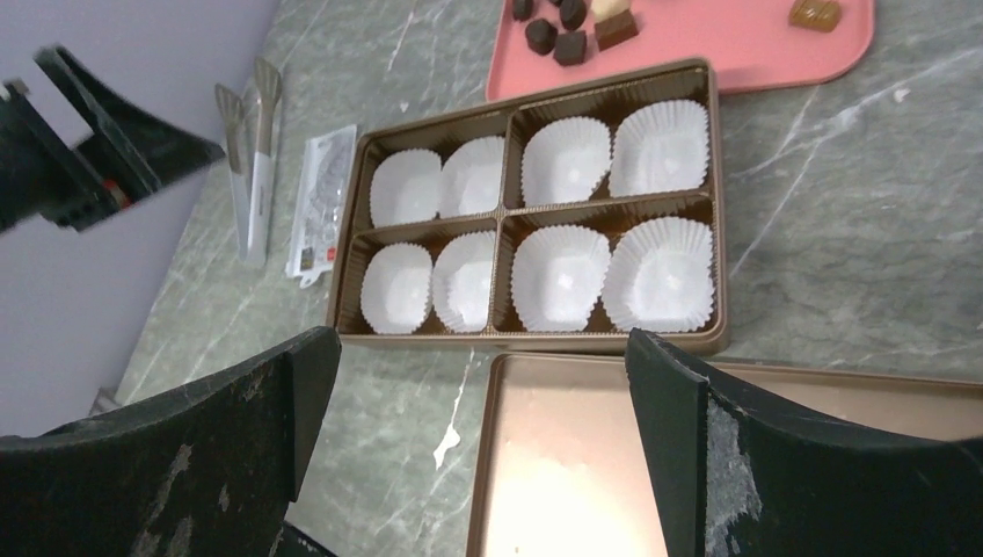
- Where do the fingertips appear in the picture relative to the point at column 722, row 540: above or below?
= above
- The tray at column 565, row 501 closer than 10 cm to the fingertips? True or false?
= false
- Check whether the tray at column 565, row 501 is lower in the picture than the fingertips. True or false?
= true
